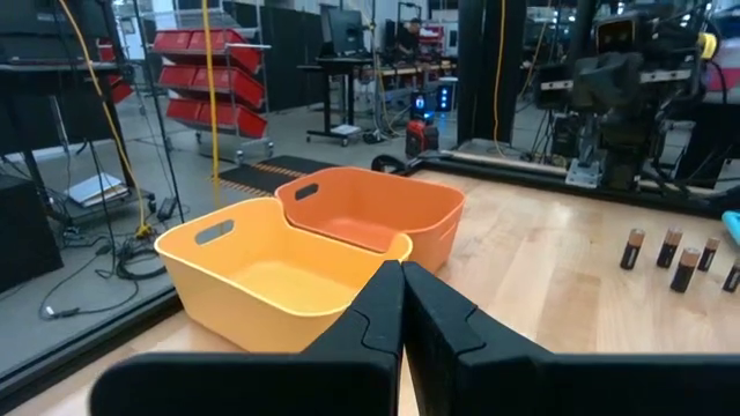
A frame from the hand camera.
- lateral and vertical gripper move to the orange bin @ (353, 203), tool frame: Left: 4.0 cm, down: 11.6 cm.
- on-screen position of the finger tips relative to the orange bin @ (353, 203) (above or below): Below.
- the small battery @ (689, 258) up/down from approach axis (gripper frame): Down: 12.2 cm.
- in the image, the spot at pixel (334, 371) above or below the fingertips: Below.
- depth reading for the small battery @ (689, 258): 38.7 cm.
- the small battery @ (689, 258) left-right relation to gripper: Right.
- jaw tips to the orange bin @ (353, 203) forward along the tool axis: 41.0 cm.
